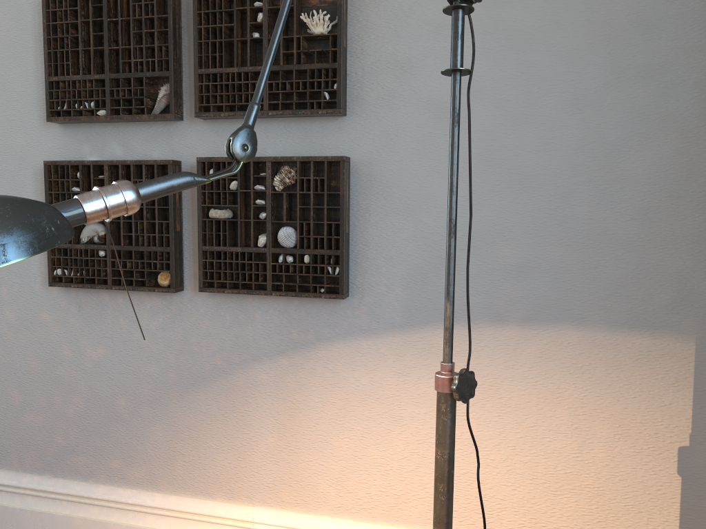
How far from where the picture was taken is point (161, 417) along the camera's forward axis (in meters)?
2.01

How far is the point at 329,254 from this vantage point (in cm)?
178

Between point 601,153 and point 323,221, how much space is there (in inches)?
31.1

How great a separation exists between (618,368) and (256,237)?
109 cm

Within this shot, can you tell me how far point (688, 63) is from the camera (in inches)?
62.3

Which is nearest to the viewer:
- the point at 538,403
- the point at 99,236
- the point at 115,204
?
the point at 115,204

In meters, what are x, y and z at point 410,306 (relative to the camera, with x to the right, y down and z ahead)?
(0.17, 0.13, 1.79)

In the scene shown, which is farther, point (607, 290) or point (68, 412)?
point (68, 412)

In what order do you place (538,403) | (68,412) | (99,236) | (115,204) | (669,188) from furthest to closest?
(68,412)
(99,236)
(538,403)
(669,188)
(115,204)

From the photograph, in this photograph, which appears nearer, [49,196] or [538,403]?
[538,403]

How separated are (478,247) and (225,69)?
915 mm

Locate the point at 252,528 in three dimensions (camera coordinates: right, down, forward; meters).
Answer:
(-0.31, 0.84, 1.92)

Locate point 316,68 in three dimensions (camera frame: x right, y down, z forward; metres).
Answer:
(-0.11, -0.55, 1.76)

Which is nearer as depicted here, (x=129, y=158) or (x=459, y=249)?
(x=459, y=249)

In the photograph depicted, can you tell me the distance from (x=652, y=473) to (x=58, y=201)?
197 centimetres

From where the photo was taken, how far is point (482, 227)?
1.73 m

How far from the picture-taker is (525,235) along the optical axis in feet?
5.59

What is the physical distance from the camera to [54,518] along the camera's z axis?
2079 millimetres

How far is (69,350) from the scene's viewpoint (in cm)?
209

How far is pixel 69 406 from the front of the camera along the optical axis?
210 centimetres

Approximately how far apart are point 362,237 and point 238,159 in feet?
3.61

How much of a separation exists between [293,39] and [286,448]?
1.24 meters

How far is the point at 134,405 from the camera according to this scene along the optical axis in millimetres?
2032
